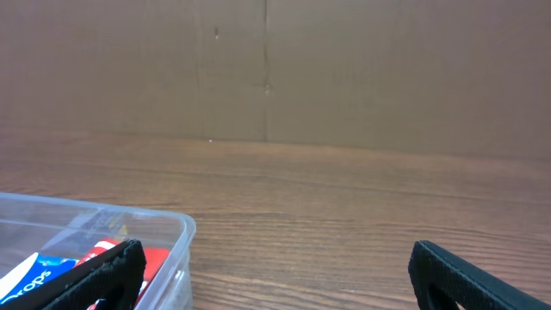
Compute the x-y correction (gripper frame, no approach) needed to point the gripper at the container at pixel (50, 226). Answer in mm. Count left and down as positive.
[+232, +117]

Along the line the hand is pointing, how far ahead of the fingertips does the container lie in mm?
156

